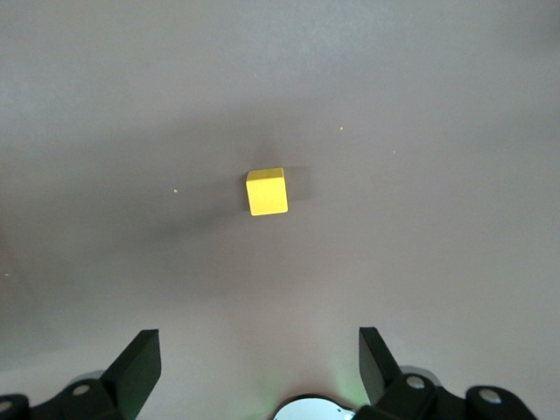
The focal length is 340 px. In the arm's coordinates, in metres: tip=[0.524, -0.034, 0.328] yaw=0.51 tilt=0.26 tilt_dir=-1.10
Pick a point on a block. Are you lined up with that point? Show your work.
Block: pixel (266, 192)
Where the gripper would land: (273, 166)
Offset right in the image ≈ -0.009 m
Offset up in the image ≈ -0.024 m
Image right, in the arm's axes = (cos(yaw), sin(yaw)) = (cos(0.51), sin(0.51)) = (0.873, 0.488)
Image up, in the arm's axes = (-sin(yaw), cos(yaw)) = (-0.488, 0.873)
Move = offset right * image right + offset up * image up = -0.009 * (0.873, 0.488) + (-0.024) * (-0.488, 0.873) = (0.004, -0.025) m
Goal = tip + move = (0.524, -0.034) + (0.004, -0.025) = (0.528, -0.059) m
Length of the move = sqrt(0.004^2 + (-0.025)^2) = 0.025 m
Lined up (within 0.02 m)? 0.025 >= 0.02, so no
